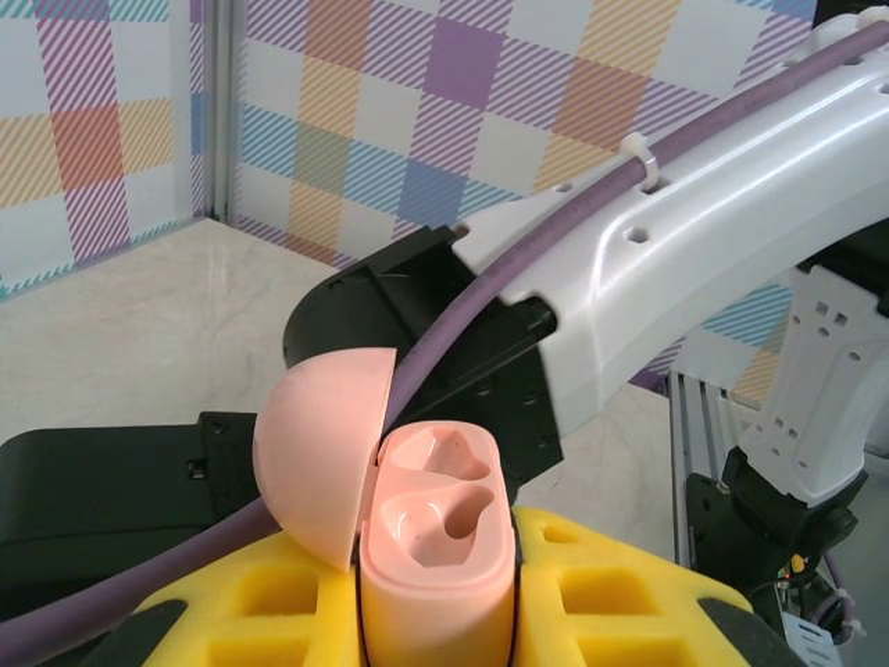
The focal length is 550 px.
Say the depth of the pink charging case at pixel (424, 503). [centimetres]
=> Roughly 7.7 centimetres.
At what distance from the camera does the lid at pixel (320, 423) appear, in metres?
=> Roughly 0.069 metres.
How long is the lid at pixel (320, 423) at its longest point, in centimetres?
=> Roughly 2.7 centimetres.
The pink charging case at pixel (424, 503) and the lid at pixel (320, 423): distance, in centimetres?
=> Roughly 2.0 centimetres.
